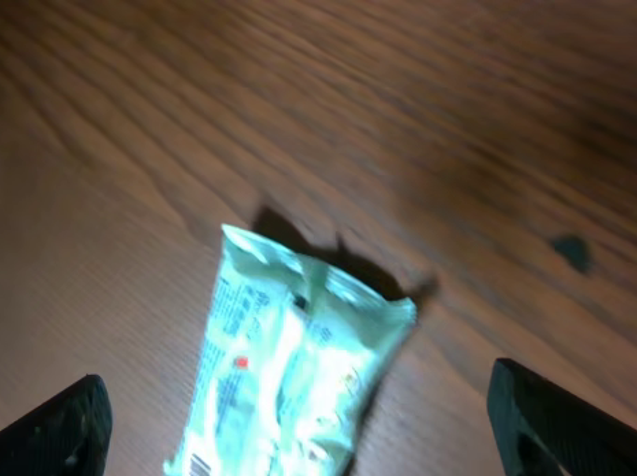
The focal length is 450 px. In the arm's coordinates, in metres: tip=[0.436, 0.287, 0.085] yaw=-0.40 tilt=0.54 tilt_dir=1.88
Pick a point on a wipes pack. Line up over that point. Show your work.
Wipes pack: pixel (306, 333)
Going straight down, the gripper lands at: (356, 337)
Error right in the picture: about -0.018 m
Error up in the picture: about 0.001 m
Picture right, in the arm's axes = (cos(yaw), sin(yaw)) = (cos(-0.40), sin(-0.40)) = (0.921, -0.389)
Picture up, in the arm's axes = (-sin(yaw), cos(yaw)) = (0.389, 0.921)
Move = error right * picture right + error up * picture up = -0.018 * (0.921, -0.389) + 0.001 * (0.389, 0.921) = (-0.016, 0.008) m
New position = tip + move = (0.436, 0.287) + (-0.016, 0.008) = (0.420, 0.295) m
Length of the move = sqrt((-0.016)^2 + 0.008^2) = 0.018 m
Lined up to begin with (within 0.02 m)? 0.018 < 0.02, so yes
